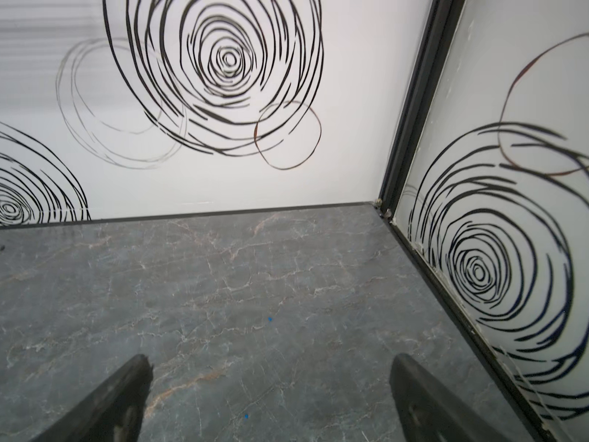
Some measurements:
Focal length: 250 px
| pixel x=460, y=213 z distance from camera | 383 millimeters. |
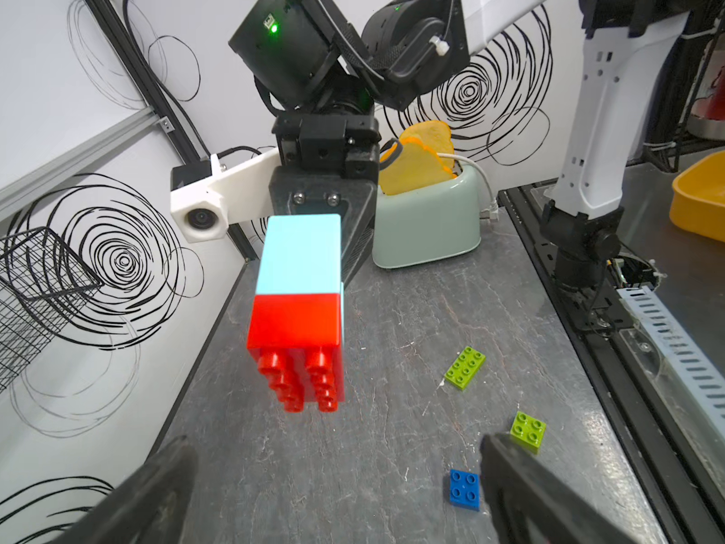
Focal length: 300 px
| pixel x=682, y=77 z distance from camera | 600 millimeters. |
